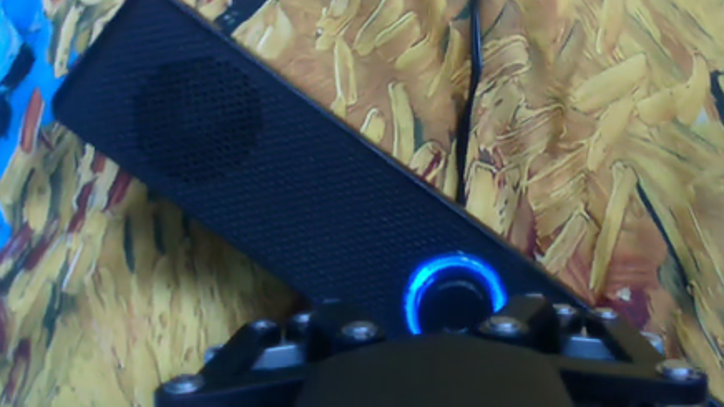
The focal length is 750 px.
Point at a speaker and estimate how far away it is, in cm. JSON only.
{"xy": [180, 107], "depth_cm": 26.2}
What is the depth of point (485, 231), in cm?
27.5
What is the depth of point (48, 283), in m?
0.304
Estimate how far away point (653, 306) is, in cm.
33.9
